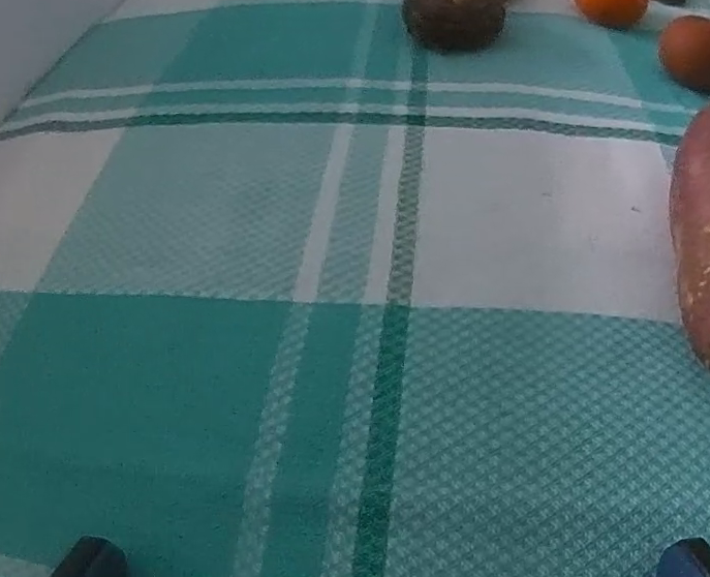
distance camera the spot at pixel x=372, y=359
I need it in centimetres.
13.7 centimetres
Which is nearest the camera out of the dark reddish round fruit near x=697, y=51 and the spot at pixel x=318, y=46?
the dark reddish round fruit near x=697, y=51
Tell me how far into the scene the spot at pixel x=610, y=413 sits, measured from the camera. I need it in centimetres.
12.3 centimetres
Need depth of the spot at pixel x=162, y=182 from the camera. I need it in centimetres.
18.6 centimetres
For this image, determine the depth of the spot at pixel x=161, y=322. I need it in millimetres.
148 millimetres
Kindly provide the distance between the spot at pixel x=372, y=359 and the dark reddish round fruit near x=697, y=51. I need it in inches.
6.8 inches
